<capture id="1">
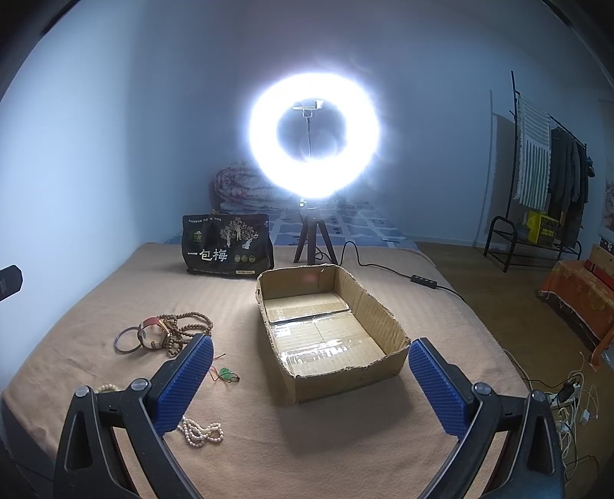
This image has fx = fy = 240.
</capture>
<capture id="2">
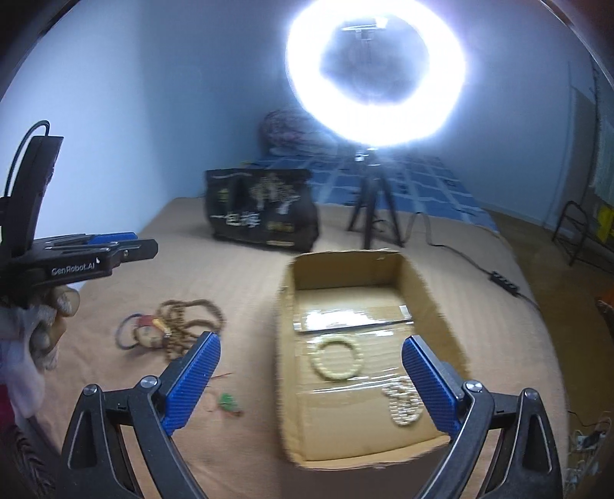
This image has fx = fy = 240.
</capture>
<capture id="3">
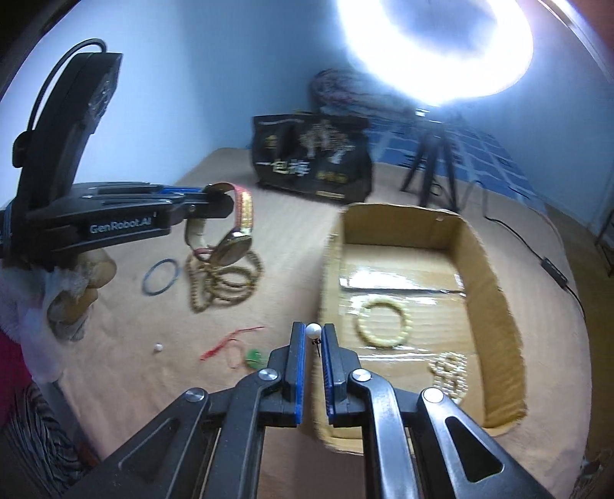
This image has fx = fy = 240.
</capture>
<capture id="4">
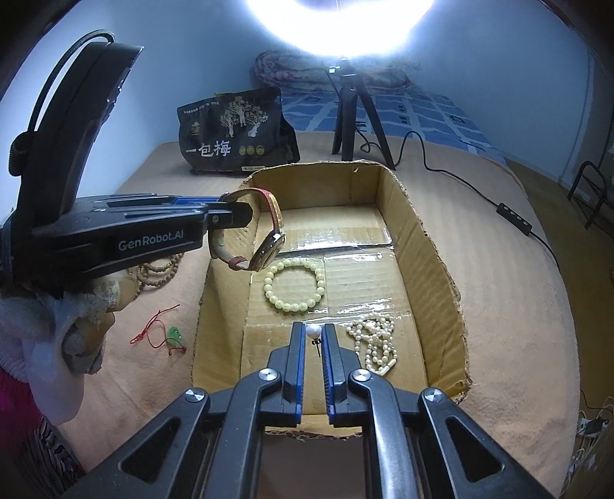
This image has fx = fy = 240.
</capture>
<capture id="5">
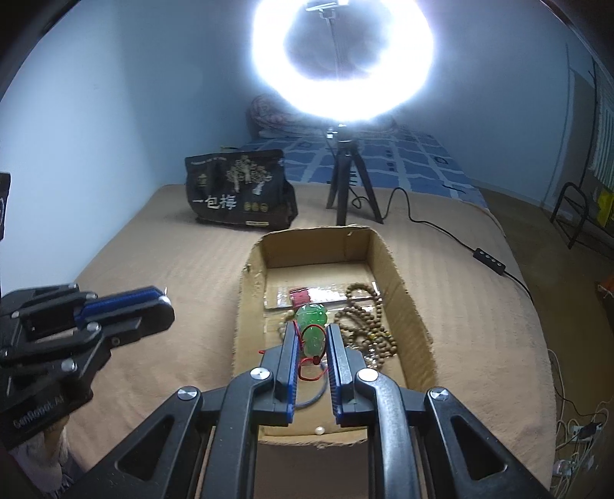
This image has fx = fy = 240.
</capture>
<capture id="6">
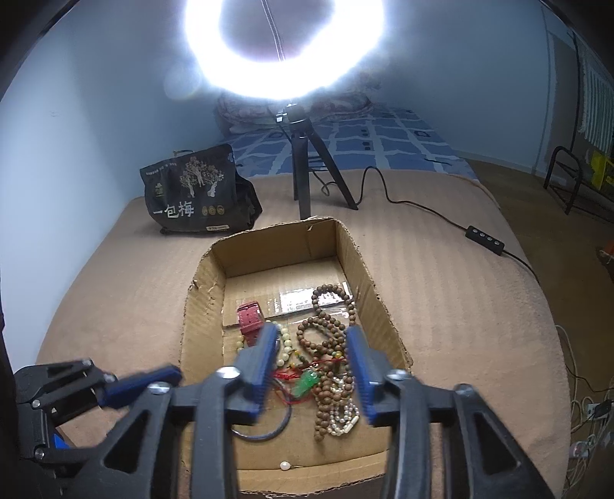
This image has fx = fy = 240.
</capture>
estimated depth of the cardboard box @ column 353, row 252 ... 24.1cm
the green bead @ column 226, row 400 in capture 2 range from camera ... 22.4cm
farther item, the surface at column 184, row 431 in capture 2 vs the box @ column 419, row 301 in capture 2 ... the box @ column 419, row 301 in capture 2
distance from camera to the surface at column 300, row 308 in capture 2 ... 32.3cm
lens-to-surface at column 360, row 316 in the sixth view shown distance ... 23.9cm
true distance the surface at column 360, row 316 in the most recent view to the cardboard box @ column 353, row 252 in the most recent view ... 6.8cm
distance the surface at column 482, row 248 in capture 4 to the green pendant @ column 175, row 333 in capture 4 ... 37.3cm
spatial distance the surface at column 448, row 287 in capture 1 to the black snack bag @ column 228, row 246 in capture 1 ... 57.7cm
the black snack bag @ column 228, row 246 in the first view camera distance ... 54.8cm
